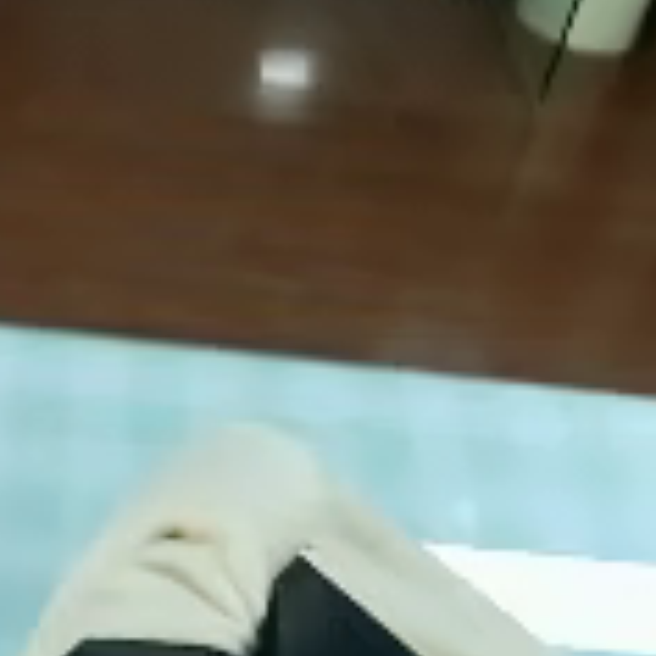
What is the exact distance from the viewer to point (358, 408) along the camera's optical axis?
93.7 centimetres

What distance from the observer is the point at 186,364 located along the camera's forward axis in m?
0.934

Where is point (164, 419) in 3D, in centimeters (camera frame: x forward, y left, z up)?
(88.8, 11.0, -6.1)

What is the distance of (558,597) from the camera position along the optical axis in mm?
846

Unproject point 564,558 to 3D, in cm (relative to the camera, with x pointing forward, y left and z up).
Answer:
(87.1, -15.3, -15.0)

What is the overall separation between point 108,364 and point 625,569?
0.373 metres

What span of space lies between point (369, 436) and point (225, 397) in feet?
0.337

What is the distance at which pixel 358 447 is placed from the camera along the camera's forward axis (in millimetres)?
907

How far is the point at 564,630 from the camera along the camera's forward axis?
827 mm

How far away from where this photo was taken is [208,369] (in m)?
0.933

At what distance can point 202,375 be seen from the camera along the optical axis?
3.047 ft

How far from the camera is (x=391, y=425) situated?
93.1 cm

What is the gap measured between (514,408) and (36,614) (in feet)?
1.269

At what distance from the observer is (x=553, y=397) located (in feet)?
3.239

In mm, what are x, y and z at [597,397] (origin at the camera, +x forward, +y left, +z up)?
(997, -199, -52)

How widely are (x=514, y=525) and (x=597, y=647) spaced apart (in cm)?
10.0

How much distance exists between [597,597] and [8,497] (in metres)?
0.377

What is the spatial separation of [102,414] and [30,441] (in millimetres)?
55
